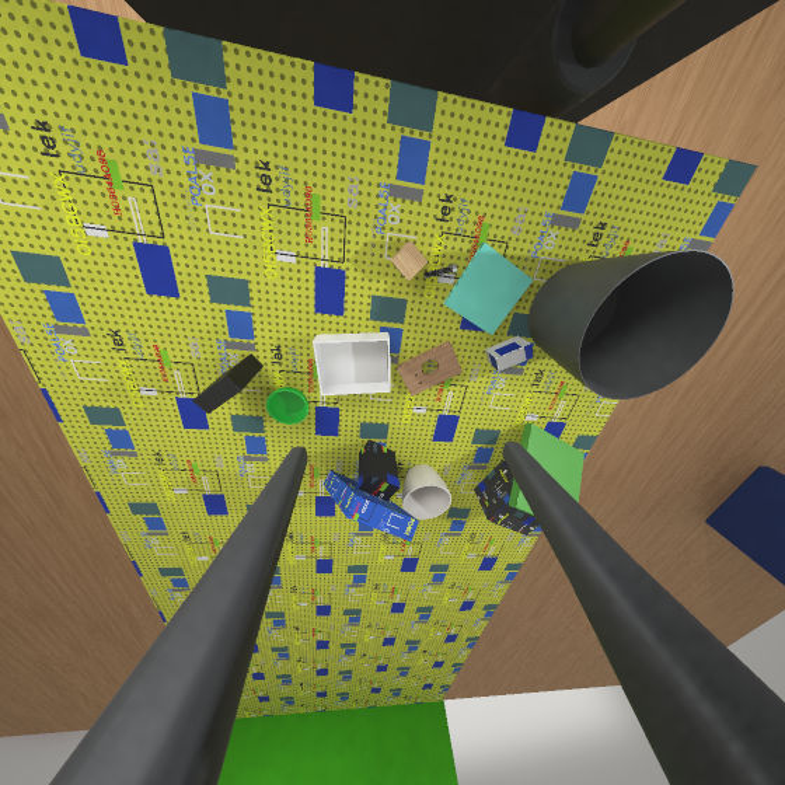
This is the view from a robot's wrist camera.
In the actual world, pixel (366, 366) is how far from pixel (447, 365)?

About 13.0 cm.

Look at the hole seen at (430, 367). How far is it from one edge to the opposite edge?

About 2.9 cm.

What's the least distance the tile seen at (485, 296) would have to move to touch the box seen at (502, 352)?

About 2.2 cm.

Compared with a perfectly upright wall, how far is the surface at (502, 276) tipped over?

About 90 deg.

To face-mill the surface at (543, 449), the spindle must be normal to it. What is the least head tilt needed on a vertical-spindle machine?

About 41 deg.

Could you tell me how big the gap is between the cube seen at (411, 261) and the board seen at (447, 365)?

About 11.1 cm.

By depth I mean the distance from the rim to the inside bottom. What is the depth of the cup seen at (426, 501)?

About 6.0 cm.

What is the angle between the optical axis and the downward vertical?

About 28 deg.

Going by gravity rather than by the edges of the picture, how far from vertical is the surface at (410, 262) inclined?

About 90 deg.

